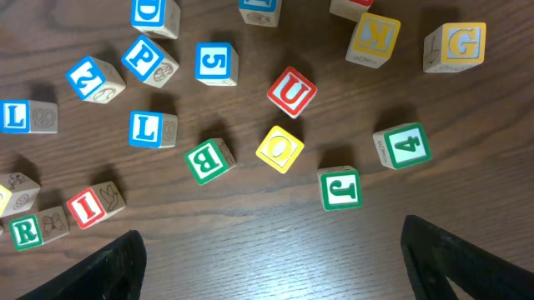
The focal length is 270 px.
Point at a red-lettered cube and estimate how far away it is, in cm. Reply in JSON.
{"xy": [292, 92], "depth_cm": 21.8}
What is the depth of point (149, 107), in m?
0.262
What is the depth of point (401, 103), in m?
0.238
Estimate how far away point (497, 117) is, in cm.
23.0
